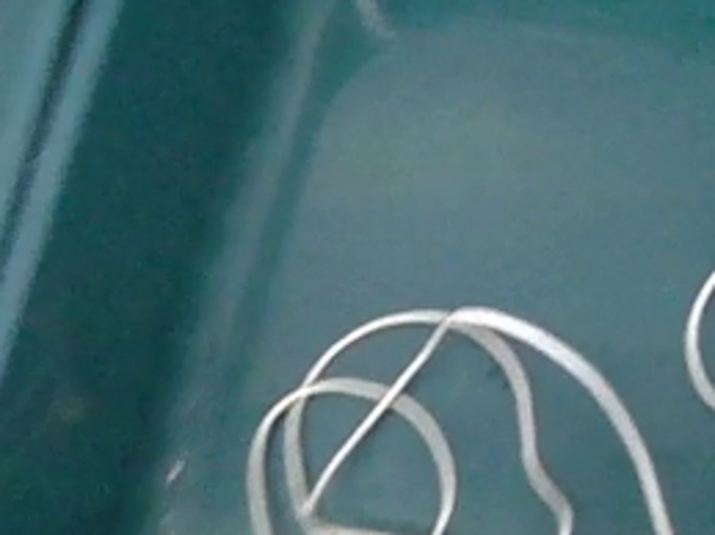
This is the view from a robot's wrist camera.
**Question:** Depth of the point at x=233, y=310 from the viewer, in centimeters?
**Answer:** 25.0 centimeters

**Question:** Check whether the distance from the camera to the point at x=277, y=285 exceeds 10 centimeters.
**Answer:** yes

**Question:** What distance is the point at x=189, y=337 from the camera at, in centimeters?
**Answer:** 24.6 centimeters

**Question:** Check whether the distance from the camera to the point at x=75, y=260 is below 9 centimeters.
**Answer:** no

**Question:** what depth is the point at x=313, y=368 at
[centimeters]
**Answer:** 24.2 centimeters

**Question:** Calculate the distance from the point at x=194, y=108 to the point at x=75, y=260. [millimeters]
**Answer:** 49 millimeters

